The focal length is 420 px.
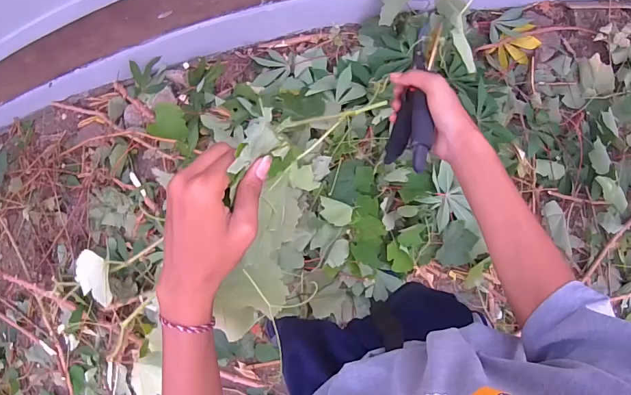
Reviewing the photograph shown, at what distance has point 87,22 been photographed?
114.7cm

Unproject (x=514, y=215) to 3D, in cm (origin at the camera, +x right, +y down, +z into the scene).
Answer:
(20.1, 1.7, 39.3)

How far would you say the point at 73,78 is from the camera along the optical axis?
56.05 inches

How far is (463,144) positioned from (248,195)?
0.237 m

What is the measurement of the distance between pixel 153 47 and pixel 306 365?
1.274 metres

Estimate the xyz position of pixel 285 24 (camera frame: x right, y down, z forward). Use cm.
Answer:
(-11.1, -62.3, 143.0)

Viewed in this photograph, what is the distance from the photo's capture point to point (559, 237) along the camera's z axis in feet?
4.156

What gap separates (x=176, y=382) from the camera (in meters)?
0.324

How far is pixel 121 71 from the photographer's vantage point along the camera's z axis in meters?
1.437

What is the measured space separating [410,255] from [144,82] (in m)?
1.189

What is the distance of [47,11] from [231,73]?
2.445 ft

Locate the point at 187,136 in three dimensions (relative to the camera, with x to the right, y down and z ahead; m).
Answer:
(-0.458, -0.220, 1.447)

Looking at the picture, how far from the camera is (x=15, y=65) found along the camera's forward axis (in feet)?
3.985

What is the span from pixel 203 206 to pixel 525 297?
1.037ft

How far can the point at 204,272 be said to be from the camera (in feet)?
1.036

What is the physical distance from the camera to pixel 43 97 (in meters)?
1.506

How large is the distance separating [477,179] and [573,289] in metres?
0.153

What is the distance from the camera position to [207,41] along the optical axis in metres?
1.463
